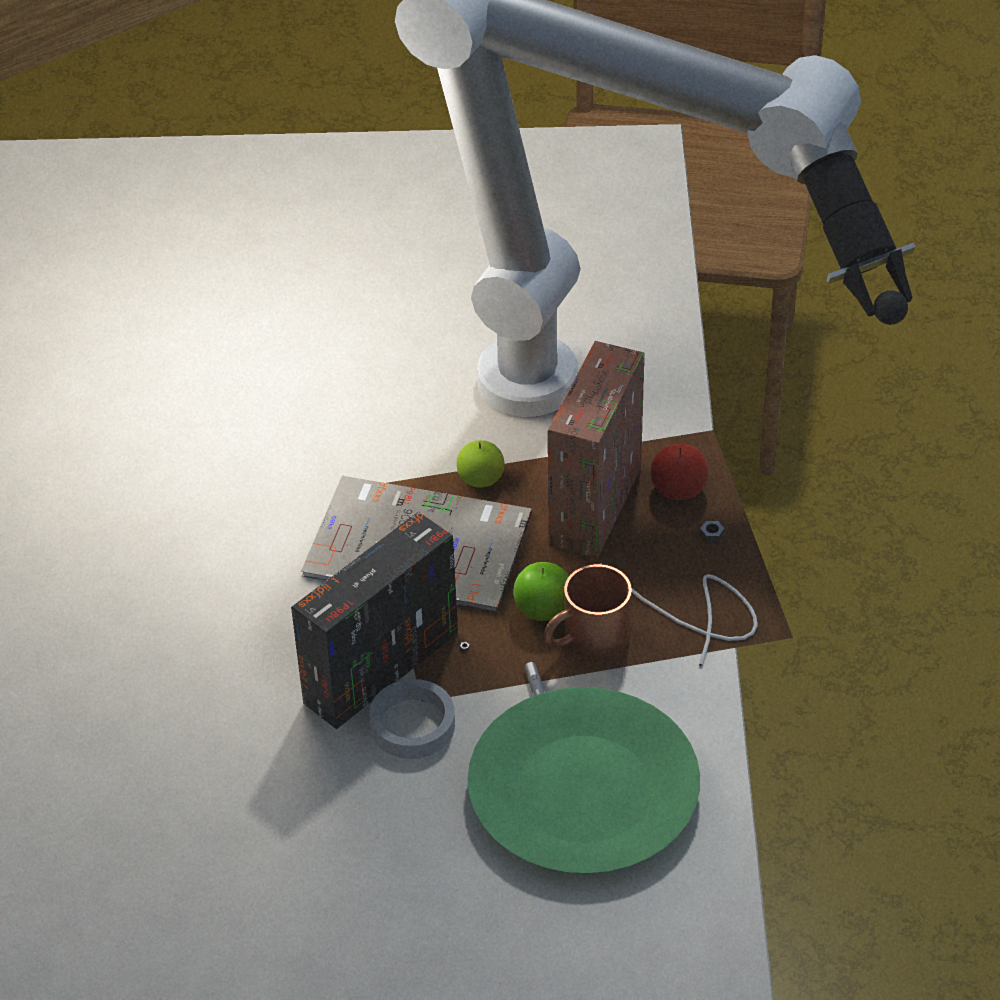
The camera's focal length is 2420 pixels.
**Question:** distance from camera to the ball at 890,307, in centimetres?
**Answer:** Somewhere near 278 centimeters.

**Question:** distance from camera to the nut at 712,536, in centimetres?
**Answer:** Somewhere near 297 centimeters.

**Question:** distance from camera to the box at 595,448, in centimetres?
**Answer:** Somewhere near 283 centimeters.

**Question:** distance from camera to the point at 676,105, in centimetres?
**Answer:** Somewhere near 284 centimeters.

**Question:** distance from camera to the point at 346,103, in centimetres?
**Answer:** Somewhere near 500 centimeters.

